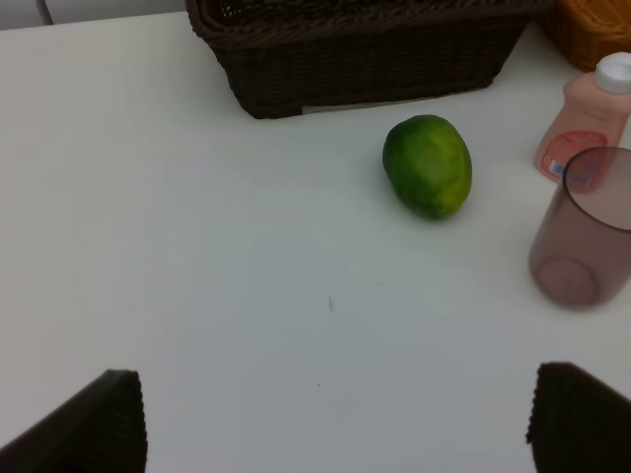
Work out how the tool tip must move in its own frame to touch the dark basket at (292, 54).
left by 23 millimeters, up by 25 millimeters, forward by 387 millimeters
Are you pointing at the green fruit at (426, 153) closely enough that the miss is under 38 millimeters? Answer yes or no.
no
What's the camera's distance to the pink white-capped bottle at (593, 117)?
430 millimeters
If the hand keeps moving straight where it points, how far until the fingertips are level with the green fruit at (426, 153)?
328 millimeters
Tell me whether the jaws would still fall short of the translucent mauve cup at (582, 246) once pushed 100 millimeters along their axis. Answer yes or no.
yes
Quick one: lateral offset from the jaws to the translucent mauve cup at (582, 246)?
right by 160 millimeters
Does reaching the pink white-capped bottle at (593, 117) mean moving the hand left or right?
right
